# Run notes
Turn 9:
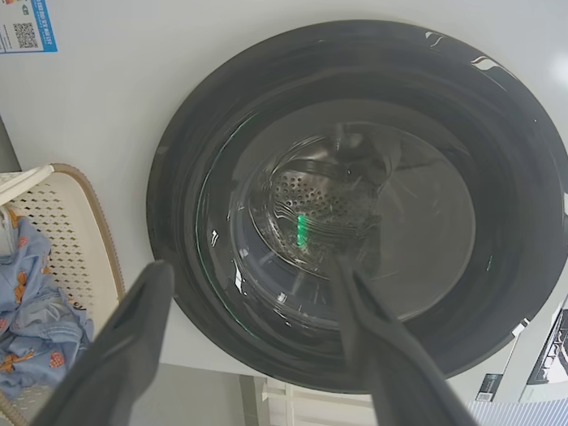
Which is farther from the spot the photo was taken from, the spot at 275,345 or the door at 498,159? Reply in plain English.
Of the spot at 275,345 and the door at 498,159, the more remote from the camera is the spot at 275,345.
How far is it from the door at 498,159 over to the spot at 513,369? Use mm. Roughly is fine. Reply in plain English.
The Euclidean distance from the door at 498,159 to the spot at 513,369 measures 336 millimeters.
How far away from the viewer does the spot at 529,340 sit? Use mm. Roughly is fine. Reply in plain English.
In this image, the depth of the spot at 529,340 is roughly 540 millimeters.
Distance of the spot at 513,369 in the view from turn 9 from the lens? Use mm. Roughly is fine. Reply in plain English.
Measured from the camera, the spot at 513,369 in the view from turn 9 is 571 millimeters away.
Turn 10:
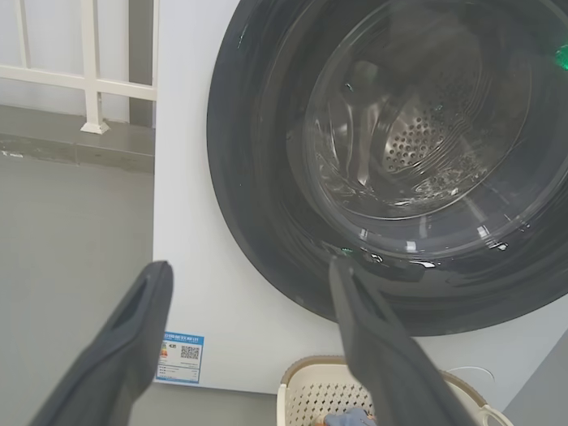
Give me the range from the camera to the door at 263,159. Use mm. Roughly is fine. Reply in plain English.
Relative to the camera, the door at 263,159 sits at a depth of 396 millimeters.
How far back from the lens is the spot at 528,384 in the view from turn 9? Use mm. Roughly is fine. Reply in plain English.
The range from the camera to the spot at 528,384 in the view from turn 9 is 585 millimeters.
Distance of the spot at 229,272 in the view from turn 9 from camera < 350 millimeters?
No.
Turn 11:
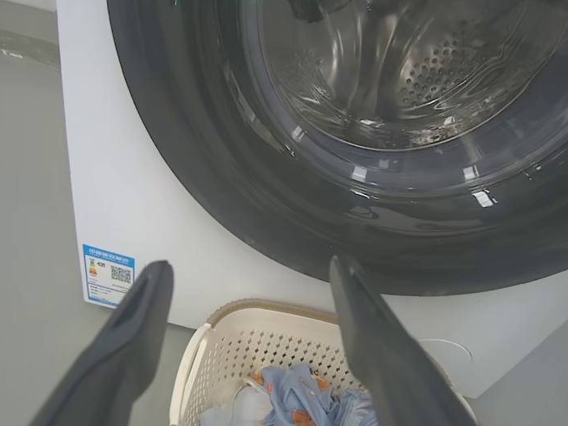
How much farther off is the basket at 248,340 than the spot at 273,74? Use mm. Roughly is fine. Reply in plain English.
Along the optical axis, the basket at 248,340 is offset behind the spot at 273,74 by 153 millimeters.
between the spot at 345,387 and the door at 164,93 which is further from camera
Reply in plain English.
Comparing how far the spot at 345,387 and the door at 164,93 are from the camera, the farther is the spot at 345,387.
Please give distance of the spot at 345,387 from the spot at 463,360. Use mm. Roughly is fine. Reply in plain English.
Measured in 3D, the distance from the spot at 345,387 to the spot at 463,360 is 160 millimeters.
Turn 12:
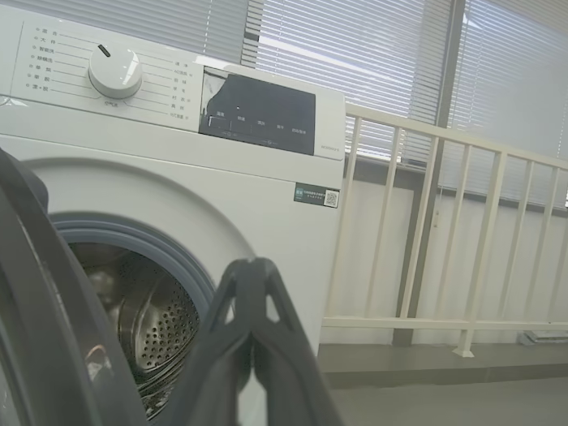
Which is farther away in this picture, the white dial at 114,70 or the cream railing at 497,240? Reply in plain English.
Comparing the white dial at 114,70 with the cream railing at 497,240, the object at greater depth is the cream railing.
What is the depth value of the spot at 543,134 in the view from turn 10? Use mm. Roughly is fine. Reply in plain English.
In camera coordinates, the spot at 543,134 in the view from turn 10 has a depth of 445 millimeters.
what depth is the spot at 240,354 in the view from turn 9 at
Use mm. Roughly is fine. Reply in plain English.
In camera coordinates, the spot at 240,354 in the view from turn 9 has a depth of 565 millimeters.
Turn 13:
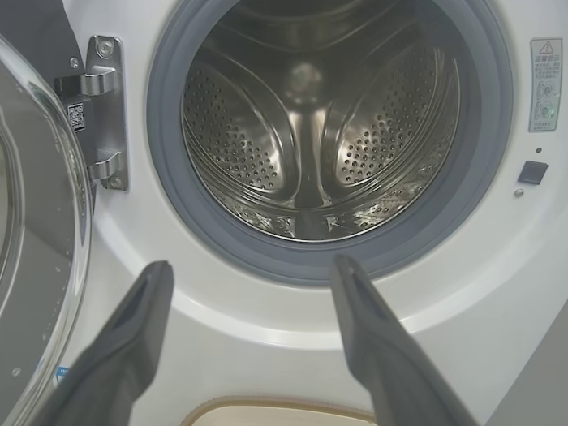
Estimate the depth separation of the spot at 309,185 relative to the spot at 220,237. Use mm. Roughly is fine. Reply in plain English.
The difference in camera distance, the spot at 309,185 minus the spot at 220,237, is 326 millimeters.
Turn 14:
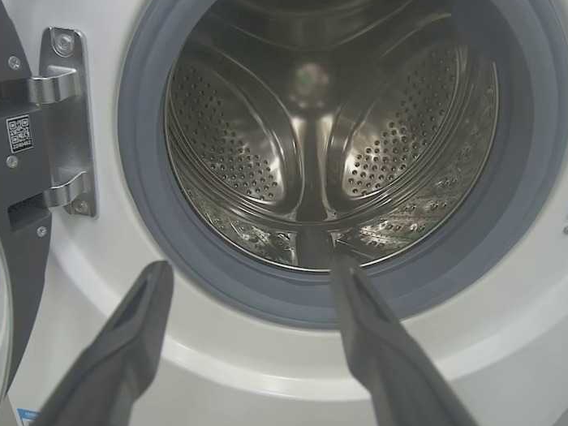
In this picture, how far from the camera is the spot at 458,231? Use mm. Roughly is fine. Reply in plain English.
Along the camera's viewing axis, the spot at 458,231 is 349 millimeters out.
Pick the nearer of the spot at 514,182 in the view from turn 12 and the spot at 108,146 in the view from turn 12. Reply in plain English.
The nearer to the camera, of the spot at 514,182 in the view from turn 12 and the spot at 108,146 in the view from turn 12, is the spot at 108,146 in the view from turn 12.
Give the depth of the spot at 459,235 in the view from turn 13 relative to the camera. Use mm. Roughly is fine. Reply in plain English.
In camera coordinates, the spot at 459,235 in the view from turn 13 has a depth of 416 millimeters.
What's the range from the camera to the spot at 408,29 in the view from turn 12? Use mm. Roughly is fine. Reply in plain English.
From where the picture was taken, the spot at 408,29 in the view from turn 12 is about 1401 millimeters away.
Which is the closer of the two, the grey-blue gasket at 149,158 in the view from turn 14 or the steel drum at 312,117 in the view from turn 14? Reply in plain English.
Between the grey-blue gasket at 149,158 in the view from turn 14 and the steel drum at 312,117 in the view from turn 14, the one more in the foreground is the grey-blue gasket.
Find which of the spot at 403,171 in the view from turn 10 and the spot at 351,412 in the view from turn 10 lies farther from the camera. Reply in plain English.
Between the spot at 403,171 in the view from turn 10 and the spot at 351,412 in the view from turn 10, the greater distance from the camera belongs to the spot at 351,412 in the view from turn 10.
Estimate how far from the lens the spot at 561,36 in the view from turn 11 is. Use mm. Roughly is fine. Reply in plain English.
The estimated depth of the spot at 561,36 in the view from turn 11 from the camera is 309 millimeters.
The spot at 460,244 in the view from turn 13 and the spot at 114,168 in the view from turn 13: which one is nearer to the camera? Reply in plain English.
Between the spot at 460,244 in the view from turn 13 and the spot at 114,168 in the view from turn 13, the one closer to the camera is the spot at 114,168 in the view from turn 13.
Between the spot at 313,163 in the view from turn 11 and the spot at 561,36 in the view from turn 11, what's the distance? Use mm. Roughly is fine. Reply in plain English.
Measured point to point, the spot at 313,163 in the view from turn 11 and the spot at 561,36 in the view from turn 11 are 218 millimeters apart.
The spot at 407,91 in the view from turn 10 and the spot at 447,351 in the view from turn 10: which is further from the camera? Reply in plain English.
Of the spot at 407,91 in the view from turn 10 and the spot at 447,351 in the view from turn 10, the more distant from the viewpoint is the spot at 447,351 in the view from turn 10.
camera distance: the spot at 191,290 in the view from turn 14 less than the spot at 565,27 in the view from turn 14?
No.
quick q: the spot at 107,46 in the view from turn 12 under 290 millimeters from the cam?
No.
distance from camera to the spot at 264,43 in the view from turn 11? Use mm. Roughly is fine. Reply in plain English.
The spot at 264,43 in the view from turn 11 has a depth from the camera of 329 millimeters.
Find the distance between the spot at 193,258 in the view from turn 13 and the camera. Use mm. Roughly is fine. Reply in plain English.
From where the picture was taken, the spot at 193,258 in the view from turn 13 is about 417 millimeters away.
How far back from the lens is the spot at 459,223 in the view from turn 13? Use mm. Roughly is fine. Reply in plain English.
The estimated depth of the spot at 459,223 in the view from turn 13 from the camera is 406 millimeters.
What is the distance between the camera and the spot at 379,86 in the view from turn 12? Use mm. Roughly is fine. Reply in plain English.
By my estimate, the spot at 379,86 in the view from turn 12 is 1393 millimeters from the camera.
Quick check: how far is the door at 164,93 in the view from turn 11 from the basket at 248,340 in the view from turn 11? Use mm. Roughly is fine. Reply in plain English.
The 3D distance between the door at 164,93 in the view from turn 11 and the basket at 248,340 in the view from turn 11 comes to 318 millimeters.
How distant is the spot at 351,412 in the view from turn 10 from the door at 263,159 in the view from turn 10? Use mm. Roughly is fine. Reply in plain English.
The spot at 351,412 in the view from turn 10 lies at a distance from the door at 263,159 in the view from turn 10 of about 391 millimeters.
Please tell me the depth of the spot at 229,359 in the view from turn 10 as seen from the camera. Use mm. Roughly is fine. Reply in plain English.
The z-distance from the camera to the spot at 229,359 in the view from turn 10 is 572 millimeters.
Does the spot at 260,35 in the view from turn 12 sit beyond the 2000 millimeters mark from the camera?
No.
